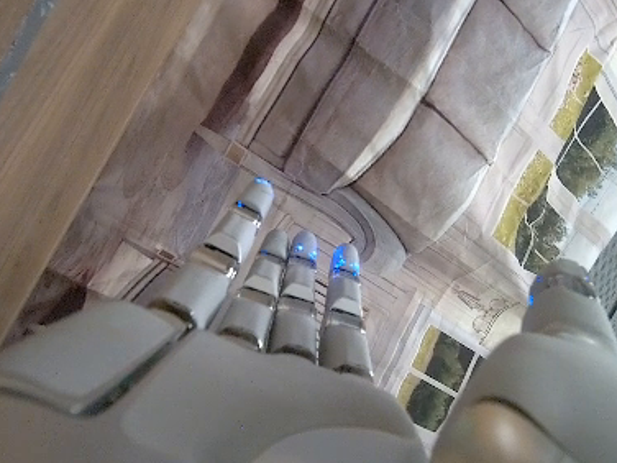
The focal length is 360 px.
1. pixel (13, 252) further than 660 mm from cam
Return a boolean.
False
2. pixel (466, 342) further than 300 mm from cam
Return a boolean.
True
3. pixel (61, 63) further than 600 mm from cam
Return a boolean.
False
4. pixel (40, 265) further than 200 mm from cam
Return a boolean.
True
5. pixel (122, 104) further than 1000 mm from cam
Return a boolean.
False
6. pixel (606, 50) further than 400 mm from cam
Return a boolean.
True
